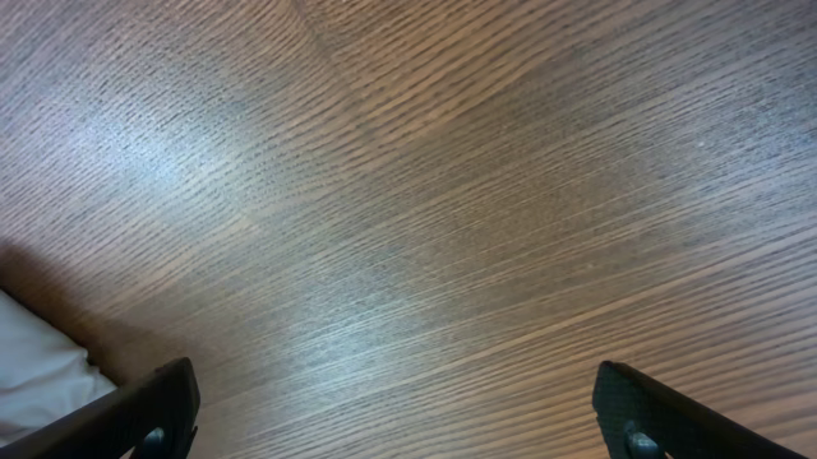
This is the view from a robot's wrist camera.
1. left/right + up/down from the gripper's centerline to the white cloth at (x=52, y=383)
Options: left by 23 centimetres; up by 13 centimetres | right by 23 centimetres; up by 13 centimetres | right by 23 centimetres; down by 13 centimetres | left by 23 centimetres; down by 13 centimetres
left by 23 centimetres; down by 13 centimetres
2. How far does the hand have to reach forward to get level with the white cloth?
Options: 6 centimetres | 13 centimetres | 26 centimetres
13 centimetres
